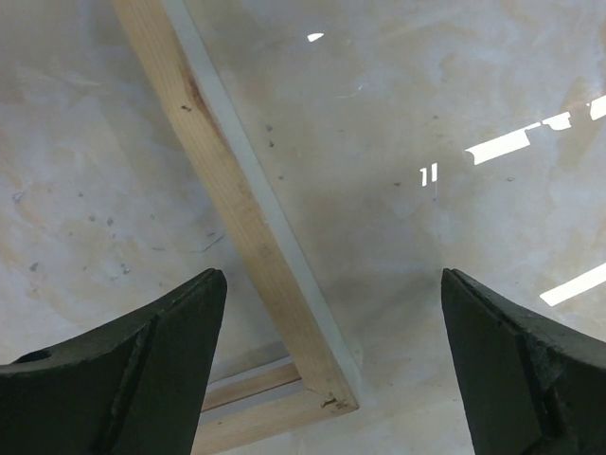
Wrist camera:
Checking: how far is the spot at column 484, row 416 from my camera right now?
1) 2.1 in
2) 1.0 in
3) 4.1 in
3) 4.1 in
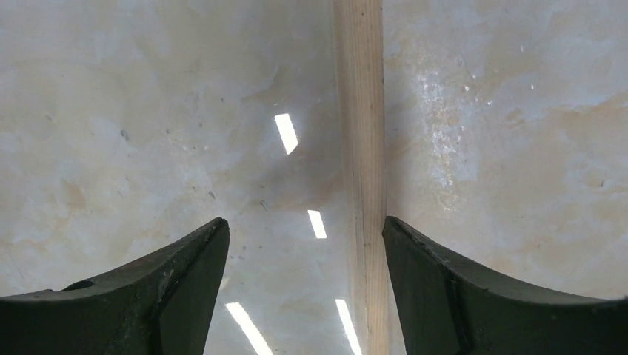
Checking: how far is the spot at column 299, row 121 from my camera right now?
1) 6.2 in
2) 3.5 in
1) 6.2 in
